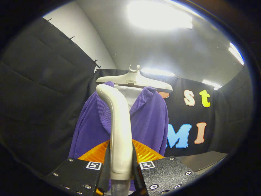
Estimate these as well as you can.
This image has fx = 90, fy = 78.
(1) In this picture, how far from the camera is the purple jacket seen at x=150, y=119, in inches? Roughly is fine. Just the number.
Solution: 12
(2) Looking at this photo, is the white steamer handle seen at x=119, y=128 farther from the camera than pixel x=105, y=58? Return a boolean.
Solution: False
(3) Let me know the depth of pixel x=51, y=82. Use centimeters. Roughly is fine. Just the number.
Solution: 54
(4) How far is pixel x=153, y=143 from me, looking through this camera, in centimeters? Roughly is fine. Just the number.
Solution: 27
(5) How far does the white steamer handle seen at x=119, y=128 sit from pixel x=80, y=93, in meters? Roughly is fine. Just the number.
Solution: 0.97
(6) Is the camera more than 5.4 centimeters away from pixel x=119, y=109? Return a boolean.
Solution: True
